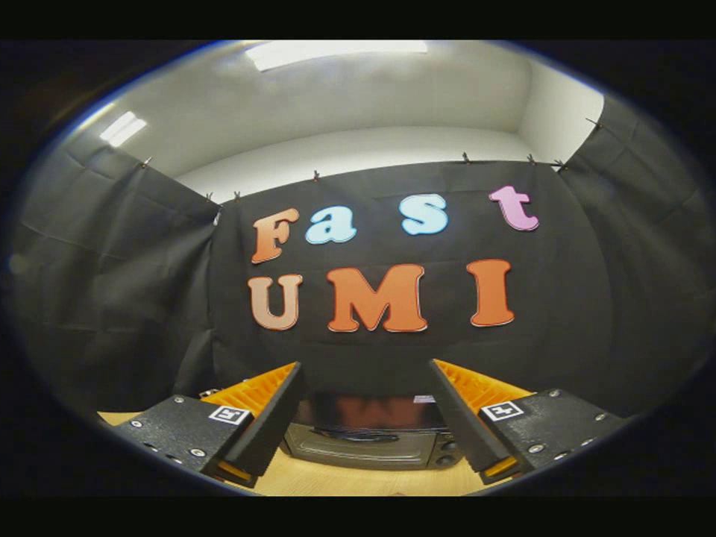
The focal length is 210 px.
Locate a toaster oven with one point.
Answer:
[367,440]

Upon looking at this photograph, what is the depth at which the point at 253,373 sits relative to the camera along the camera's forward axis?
2.868 feet

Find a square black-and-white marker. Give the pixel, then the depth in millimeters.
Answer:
[230,415], 58 millimeters

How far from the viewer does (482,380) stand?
92 mm

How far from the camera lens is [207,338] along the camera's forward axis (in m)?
0.798

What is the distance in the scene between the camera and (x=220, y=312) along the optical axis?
871 mm

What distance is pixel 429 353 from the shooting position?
0.731 m

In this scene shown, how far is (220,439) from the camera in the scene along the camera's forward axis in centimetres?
4.1
